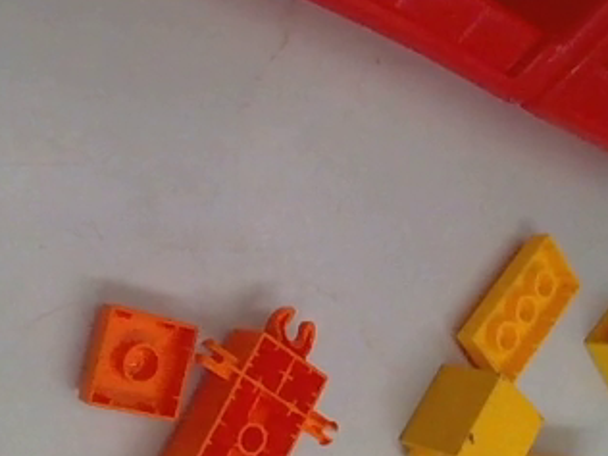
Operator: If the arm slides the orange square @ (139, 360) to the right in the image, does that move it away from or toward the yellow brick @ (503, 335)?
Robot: toward
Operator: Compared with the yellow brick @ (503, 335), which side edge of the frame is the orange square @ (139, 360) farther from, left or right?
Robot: right
